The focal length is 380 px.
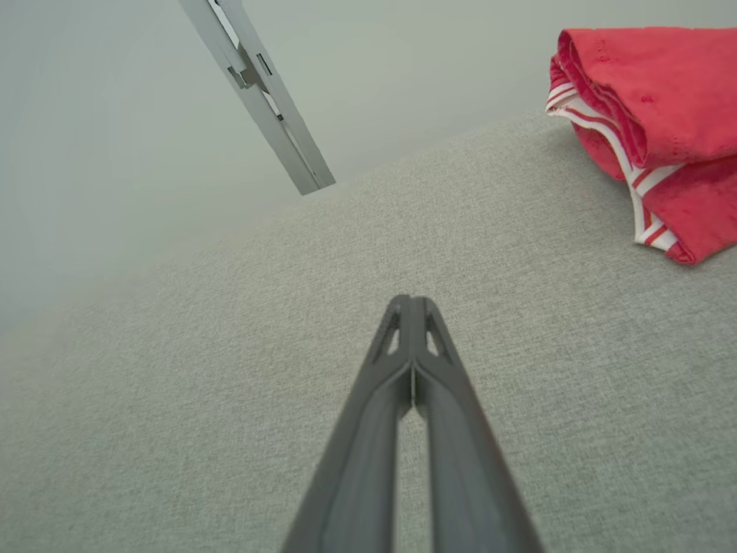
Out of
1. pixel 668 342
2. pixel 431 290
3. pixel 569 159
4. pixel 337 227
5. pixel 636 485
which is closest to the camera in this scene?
pixel 636 485

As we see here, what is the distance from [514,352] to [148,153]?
777mm

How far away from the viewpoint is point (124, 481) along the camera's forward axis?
0.23 metres

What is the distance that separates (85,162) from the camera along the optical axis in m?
0.74

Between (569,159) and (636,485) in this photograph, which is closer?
(636,485)

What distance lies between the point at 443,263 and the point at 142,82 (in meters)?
0.67

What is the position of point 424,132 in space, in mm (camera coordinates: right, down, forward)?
(105, -267, 700)

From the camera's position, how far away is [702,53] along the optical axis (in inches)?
7.34

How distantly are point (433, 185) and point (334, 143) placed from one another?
1.467 ft

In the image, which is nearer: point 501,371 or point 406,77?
point 501,371

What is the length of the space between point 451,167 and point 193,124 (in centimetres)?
55.6

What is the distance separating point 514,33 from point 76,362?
73.5cm

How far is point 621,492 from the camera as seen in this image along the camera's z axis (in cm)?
12.6

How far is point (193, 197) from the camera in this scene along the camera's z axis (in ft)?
2.58

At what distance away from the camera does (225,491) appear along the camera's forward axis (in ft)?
0.64

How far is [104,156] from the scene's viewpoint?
0.73 m

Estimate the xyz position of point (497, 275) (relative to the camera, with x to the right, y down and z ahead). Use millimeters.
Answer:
(75, -1, 216)

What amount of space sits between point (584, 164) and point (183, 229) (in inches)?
31.07

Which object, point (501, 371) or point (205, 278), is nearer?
point (501, 371)

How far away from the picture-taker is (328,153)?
731 millimetres

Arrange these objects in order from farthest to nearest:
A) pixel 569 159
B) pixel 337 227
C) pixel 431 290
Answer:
pixel 337 227 > pixel 569 159 > pixel 431 290

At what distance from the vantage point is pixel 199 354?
0.922 ft

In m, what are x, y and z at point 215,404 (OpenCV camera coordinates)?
(-0.093, 0.078, 0.239)
